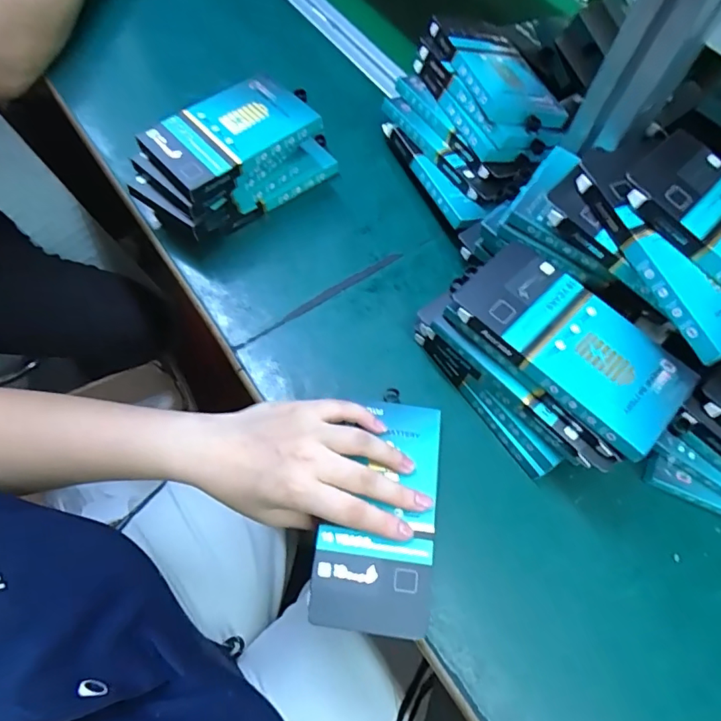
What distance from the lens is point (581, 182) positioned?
0.334m

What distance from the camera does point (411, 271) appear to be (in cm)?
43.7

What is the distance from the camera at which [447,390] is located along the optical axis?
1.294ft

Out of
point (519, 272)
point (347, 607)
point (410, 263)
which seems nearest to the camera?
point (347, 607)

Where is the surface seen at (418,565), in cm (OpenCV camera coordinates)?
(3.8, 13.3, 32.4)

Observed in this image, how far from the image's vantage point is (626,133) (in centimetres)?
34.8

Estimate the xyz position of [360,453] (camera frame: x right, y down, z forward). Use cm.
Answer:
(0.0, 6.3, 33.5)

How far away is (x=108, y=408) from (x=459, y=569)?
0.901 ft

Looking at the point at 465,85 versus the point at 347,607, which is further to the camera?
the point at 465,85

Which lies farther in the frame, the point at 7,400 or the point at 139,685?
the point at 7,400

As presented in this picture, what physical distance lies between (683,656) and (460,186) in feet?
1.262

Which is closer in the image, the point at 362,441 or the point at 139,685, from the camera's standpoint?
the point at 139,685

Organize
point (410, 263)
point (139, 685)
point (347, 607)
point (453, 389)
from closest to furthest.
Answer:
point (139, 685)
point (347, 607)
point (453, 389)
point (410, 263)

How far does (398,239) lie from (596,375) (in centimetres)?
21.3

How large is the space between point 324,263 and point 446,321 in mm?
135

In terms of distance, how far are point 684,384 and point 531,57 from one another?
15.39 inches

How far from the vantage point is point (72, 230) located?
0.808m

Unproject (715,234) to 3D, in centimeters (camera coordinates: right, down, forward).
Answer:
(21.4, -7.6, 30.2)

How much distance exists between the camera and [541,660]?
321 millimetres

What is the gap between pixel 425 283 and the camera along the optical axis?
1.415ft

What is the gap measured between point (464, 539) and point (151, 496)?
0.373 metres

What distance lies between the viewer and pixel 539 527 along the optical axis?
1.165ft

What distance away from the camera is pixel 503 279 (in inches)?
13.71
